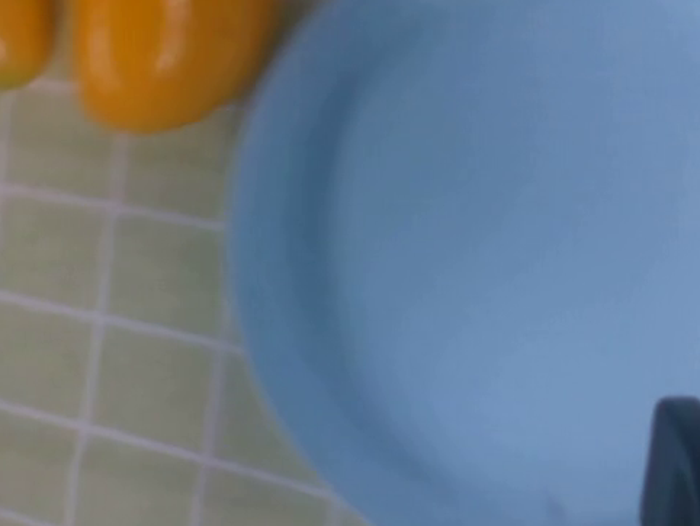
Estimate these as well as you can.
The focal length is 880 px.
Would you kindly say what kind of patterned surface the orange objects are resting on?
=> A pale green surface with a light grid
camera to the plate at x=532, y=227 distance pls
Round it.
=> Around 28 cm.
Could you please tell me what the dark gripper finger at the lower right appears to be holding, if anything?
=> It does not appear to be holding anything.
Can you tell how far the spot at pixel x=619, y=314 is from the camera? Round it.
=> Around 27 cm.
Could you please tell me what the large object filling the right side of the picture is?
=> It is a round blue plate.
